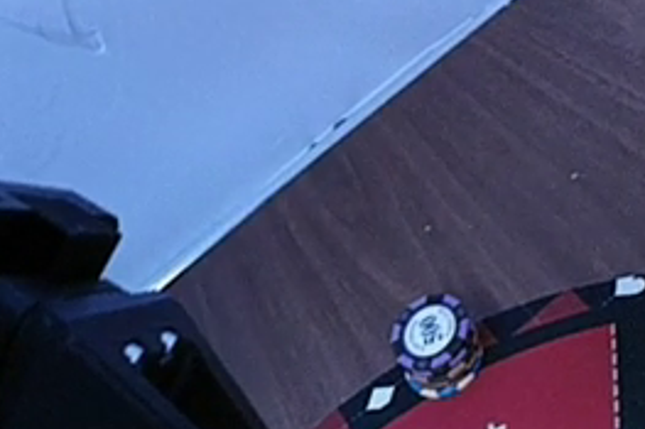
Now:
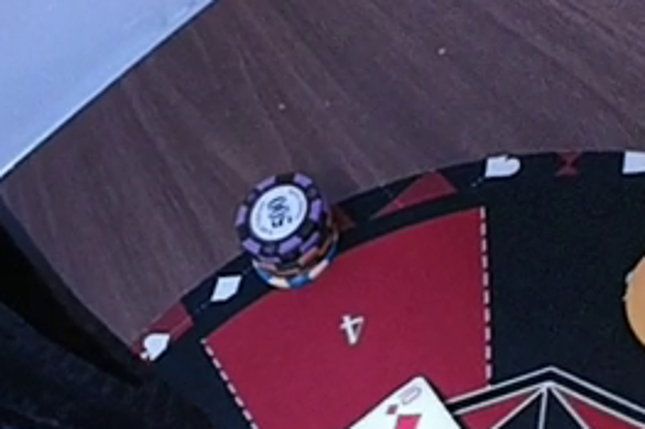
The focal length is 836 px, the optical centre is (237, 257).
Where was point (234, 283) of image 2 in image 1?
[387, 393]
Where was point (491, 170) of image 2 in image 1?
[620, 289]
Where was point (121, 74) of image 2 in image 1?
[274, 193]
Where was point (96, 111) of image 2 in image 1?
[252, 228]
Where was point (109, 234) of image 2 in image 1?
[268, 345]
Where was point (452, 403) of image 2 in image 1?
out of view
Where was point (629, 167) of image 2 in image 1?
out of view
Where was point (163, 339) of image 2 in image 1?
out of view
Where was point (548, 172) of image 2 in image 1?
out of view
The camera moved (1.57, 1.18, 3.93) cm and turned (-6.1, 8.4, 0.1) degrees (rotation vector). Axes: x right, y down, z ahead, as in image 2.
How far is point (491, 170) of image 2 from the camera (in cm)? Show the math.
In image 1: (620, 289)
Lens distortion: too large to triangulate
Estimated depth ≈ 33.7 cm
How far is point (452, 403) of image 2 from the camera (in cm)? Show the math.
In image 1: out of view, so can't triangulate
Estimated depth ≈ 29.9 cm
